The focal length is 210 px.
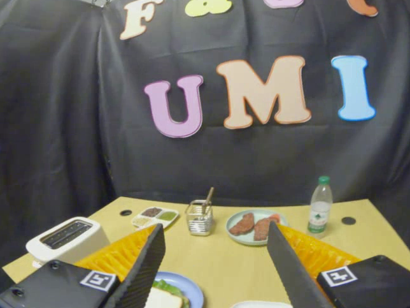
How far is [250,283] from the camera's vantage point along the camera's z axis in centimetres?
41.1

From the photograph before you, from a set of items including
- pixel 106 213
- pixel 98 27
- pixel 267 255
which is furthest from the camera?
pixel 98 27

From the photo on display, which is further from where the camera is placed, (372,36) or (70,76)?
(70,76)

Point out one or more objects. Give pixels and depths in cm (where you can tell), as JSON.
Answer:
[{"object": "blue plate", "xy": [193, 298], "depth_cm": 37.0}, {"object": "bread slice", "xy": [161, 304]}]

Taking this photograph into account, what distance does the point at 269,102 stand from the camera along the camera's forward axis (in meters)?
0.789

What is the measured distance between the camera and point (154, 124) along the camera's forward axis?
3.285ft

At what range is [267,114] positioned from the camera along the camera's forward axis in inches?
31.75

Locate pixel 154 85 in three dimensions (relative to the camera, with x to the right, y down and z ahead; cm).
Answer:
(-24.7, -37.6, 94.7)

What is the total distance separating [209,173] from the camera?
967mm

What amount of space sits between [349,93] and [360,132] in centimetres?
19.3

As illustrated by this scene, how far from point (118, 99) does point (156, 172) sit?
50.4cm

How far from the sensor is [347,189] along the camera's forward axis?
74.2 centimetres

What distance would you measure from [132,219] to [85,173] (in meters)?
0.461

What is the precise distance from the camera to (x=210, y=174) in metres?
0.969

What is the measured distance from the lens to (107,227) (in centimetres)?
73.1

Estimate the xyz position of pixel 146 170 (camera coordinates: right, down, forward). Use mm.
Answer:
(-313, 103, 1090)

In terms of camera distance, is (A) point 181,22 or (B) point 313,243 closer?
(B) point 313,243

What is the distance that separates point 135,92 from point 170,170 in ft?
1.636
